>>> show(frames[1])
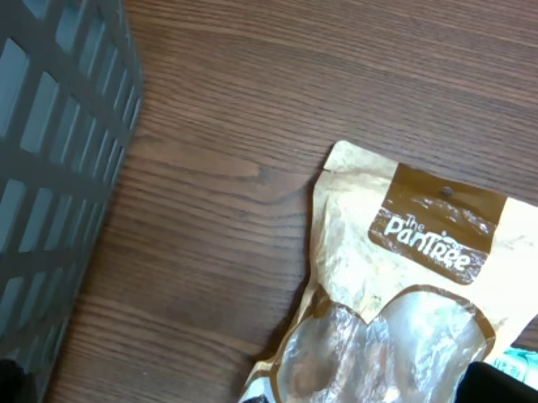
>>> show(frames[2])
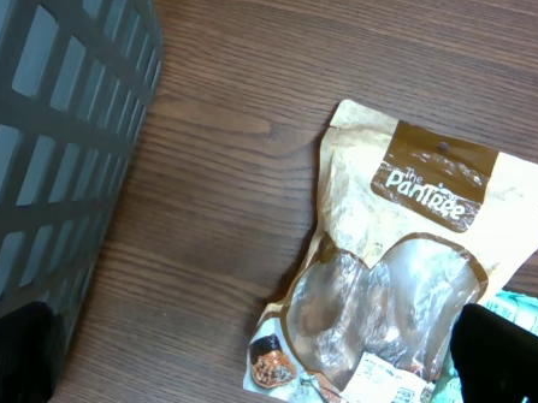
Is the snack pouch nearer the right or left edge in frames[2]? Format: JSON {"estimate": "right"}
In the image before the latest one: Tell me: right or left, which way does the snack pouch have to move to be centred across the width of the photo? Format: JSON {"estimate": "left"}
